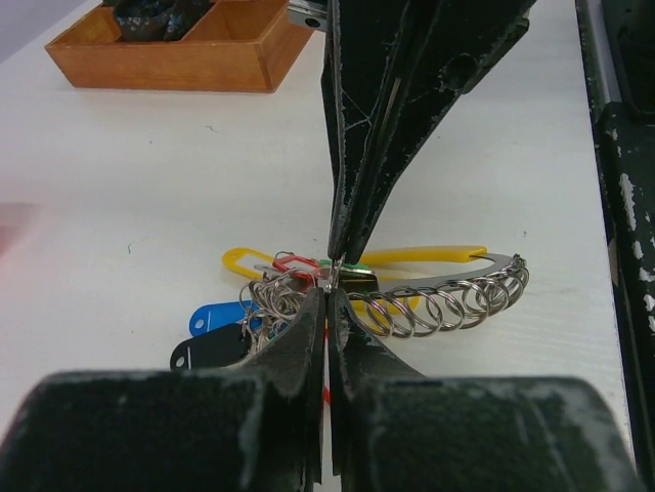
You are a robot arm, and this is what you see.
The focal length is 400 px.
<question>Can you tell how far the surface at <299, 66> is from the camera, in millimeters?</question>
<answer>402 millimeters</answer>
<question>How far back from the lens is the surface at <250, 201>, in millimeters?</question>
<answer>294 millimeters</answer>
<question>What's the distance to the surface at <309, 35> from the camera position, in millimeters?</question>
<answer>432 millimeters</answer>
